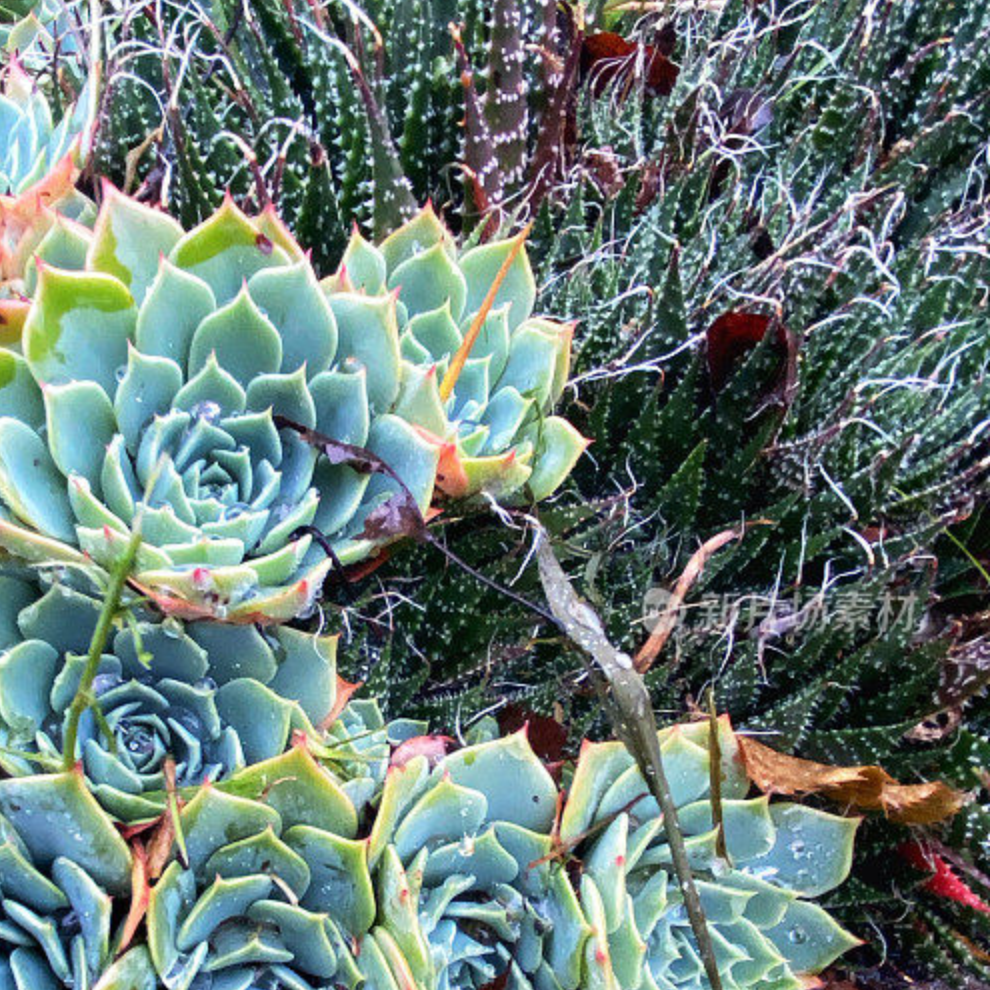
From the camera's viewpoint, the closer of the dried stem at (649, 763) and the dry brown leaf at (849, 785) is the dried stem.
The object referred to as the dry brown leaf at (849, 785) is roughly 0.055 metres long.
